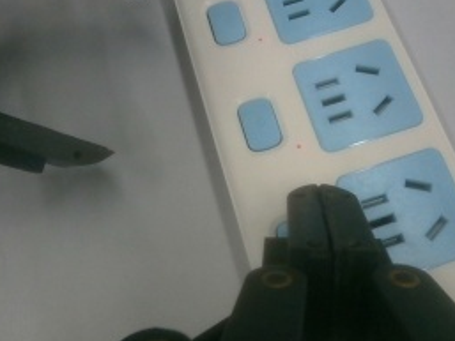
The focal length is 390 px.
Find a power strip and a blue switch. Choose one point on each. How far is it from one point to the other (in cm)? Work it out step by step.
Power strip: at (323, 117), depth ≈ 12.5 cm
Blue switch: at (223, 13), depth ≈ 13.8 cm
Offset in the image plane ≈ 5.3 cm
Depth offset = 13.8 − 12.5 = 1.3 cm
Distance = √(offset in the image plane² + depth offset²) = √(5.3² + 1.3²) = 5.5 cm
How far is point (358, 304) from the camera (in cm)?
7.8
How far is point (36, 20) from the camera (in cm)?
17.7
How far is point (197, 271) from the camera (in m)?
0.143
